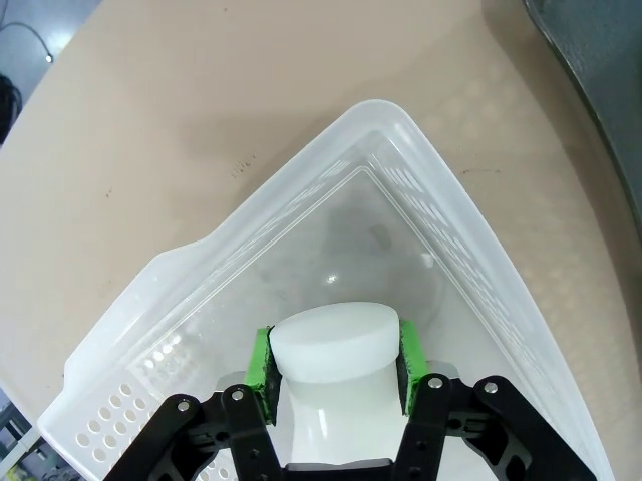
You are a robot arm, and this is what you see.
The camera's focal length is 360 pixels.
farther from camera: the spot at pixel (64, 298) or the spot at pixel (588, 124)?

The spot at pixel (64, 298)

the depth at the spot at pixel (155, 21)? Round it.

14 centimeters

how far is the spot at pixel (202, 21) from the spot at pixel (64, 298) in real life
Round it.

18 centimeters

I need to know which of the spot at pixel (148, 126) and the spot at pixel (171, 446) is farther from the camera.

The spot at pixel (148, 126)

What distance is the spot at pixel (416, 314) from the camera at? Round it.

17 centimeters

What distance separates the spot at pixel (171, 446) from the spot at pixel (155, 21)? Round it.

18 centimeters

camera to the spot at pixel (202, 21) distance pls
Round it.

14 centimeters

